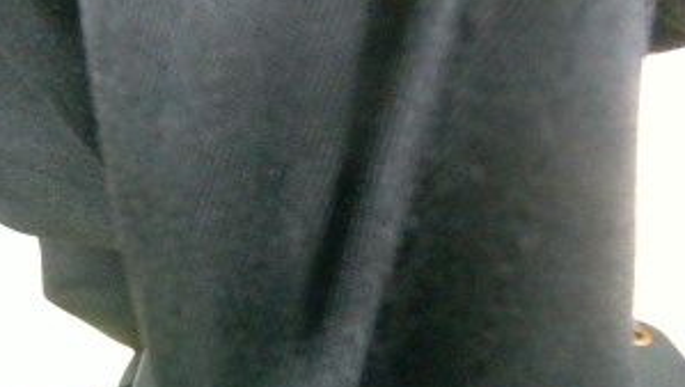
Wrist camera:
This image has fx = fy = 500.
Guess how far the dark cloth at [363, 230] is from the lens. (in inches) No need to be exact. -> 2 inches
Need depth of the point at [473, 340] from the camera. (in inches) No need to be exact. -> 2 inches
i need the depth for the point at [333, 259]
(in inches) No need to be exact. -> 2 inches
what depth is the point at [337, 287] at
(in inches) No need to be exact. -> 2 inches
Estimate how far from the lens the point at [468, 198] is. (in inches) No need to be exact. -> 2 inches
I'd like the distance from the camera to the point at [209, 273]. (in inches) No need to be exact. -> 2 inches
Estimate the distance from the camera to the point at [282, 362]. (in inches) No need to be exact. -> 2 inches
